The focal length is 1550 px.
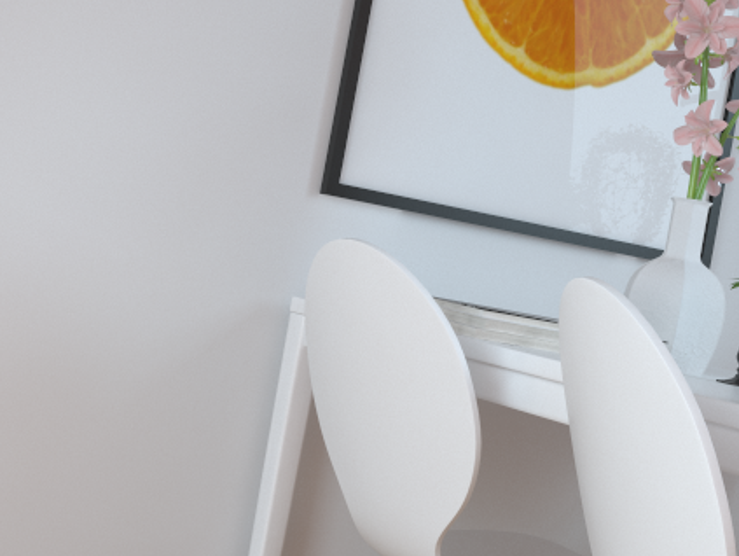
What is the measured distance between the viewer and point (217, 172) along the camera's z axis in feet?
7.57

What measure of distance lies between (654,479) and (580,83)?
130cm

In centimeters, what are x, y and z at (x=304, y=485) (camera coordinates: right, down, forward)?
(-10, 32, 245)

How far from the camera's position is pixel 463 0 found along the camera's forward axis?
2.50m

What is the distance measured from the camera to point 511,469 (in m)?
2.67

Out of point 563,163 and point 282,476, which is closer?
point 282,476

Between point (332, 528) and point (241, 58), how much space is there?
76 centimetres

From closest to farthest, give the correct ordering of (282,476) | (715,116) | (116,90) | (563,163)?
(116,90) < (282,476) < (563,163) < (715,116)

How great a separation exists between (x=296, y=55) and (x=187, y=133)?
219mm

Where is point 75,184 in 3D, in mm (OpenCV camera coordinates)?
(-417, -133, 2184)

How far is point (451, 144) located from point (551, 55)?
243 millimetres

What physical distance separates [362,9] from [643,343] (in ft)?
3.60

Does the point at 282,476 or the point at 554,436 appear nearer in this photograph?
the point at 282,476

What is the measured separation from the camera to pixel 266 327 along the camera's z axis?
7.82 ft

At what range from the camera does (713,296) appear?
2.25m

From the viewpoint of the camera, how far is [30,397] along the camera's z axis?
85.9 inches

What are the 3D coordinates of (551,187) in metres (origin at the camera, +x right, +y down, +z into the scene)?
(0.30, -0.15, 2.64)

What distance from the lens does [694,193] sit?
2.29 meters

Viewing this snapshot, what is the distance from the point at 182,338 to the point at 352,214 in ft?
1.13

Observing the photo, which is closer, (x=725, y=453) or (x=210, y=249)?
(x=725, y=453)

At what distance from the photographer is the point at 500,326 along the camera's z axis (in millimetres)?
2064

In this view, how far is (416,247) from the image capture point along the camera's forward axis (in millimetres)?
2519

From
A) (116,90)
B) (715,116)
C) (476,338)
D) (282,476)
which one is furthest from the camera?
(715,116)
